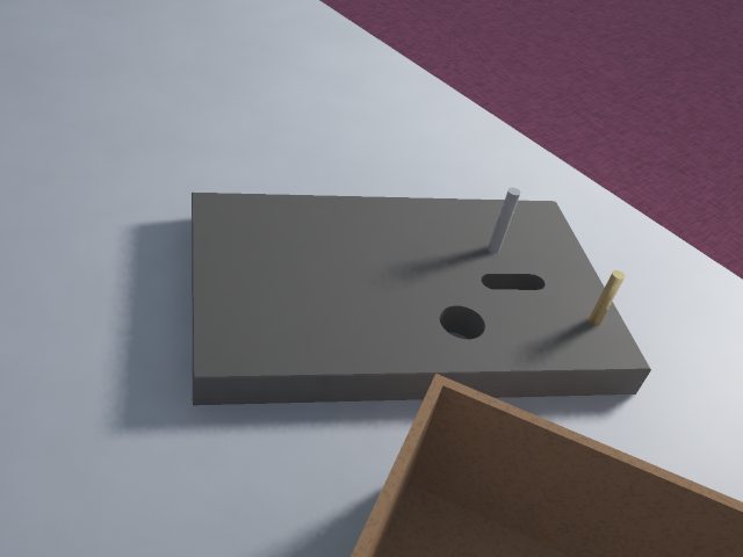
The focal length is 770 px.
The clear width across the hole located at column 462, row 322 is 2.1 cm.
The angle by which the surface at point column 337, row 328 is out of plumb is 90°.
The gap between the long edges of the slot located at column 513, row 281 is 1.1 cm.
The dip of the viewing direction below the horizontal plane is 41°.
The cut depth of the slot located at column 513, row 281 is 0.9 cm.
